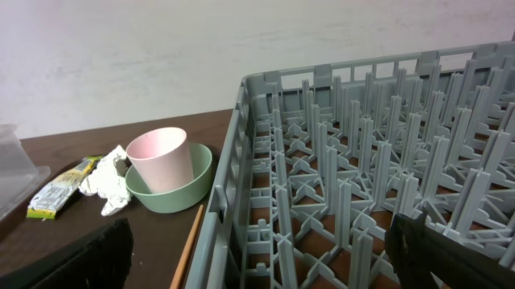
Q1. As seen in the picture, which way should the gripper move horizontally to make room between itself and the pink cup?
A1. Right

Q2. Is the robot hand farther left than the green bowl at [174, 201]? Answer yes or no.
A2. No

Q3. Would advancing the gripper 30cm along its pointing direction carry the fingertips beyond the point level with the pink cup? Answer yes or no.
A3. Yes

